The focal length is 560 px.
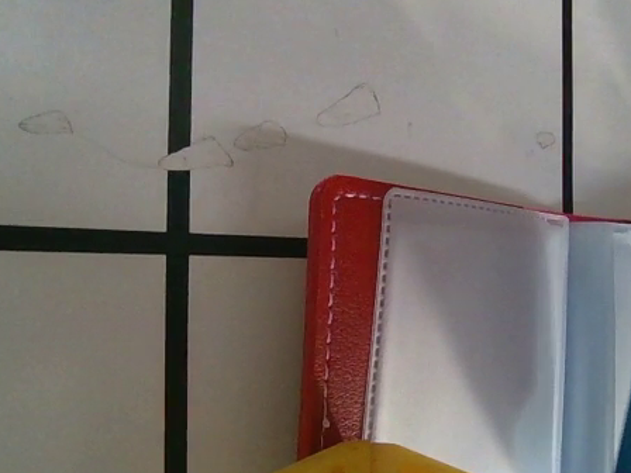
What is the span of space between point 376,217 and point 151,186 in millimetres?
40

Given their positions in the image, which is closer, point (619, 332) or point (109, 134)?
point (109, 134)

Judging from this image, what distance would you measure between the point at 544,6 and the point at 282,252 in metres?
0.097

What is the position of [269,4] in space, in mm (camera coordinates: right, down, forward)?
(-9, -44, 111)

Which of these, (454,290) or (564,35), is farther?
(564,35)

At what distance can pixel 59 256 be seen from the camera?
0.092 metres

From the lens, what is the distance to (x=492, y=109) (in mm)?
133

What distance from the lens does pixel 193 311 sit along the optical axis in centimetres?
10.1

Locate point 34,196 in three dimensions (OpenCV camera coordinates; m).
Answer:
(-0.044, -0.006, 0.092)

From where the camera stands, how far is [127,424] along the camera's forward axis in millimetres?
95

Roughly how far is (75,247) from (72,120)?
2.1 cm

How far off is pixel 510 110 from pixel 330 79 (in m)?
0.049

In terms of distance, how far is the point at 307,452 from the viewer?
0.095 metres

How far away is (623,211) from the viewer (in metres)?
0.152

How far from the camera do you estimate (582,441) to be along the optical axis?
126 mm

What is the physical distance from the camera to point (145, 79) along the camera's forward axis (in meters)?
0.100

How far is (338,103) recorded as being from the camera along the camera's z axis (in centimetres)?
11.6

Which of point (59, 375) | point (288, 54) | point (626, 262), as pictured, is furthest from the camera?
point (626, 262)

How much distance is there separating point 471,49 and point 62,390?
0.111 metres

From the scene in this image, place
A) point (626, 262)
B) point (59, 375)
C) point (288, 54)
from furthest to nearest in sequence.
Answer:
point (626, 262), point (288, 54), point (59, 375)

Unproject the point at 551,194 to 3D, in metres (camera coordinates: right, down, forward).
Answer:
(0.061, -0.011, 0.140)
